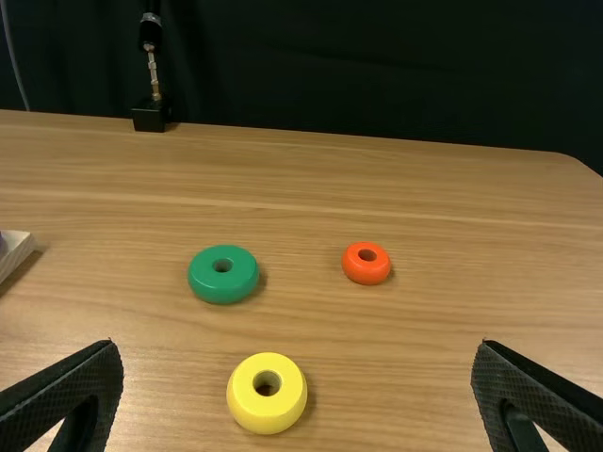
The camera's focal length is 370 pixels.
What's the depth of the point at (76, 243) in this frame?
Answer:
Roughly 344 mm from the viewpoint.
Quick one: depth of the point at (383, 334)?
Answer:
The point at (383, 334) sits about 284 mm away.
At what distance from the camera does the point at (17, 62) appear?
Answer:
Maybe 628 mm.
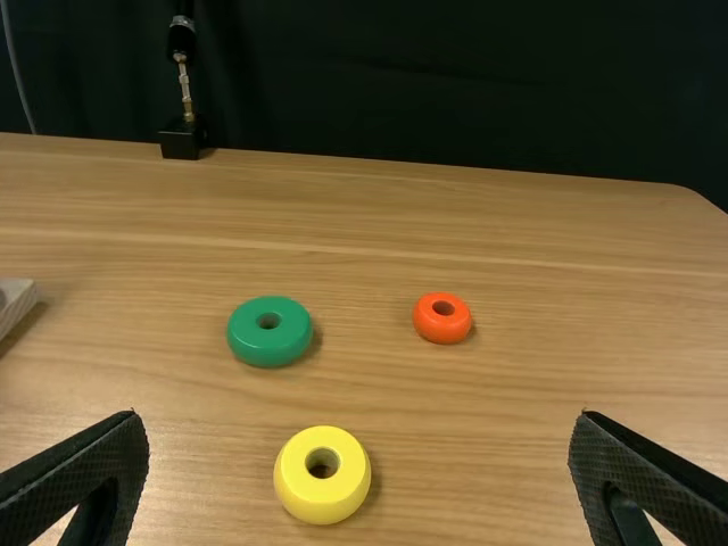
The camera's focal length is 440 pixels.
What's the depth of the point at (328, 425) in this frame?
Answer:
Roughly 264 mm from the viewpoint.
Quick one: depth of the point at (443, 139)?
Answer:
The point at (443, 139) sits about 698 mm away.
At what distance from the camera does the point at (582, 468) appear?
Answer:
Maybe 89 mm.
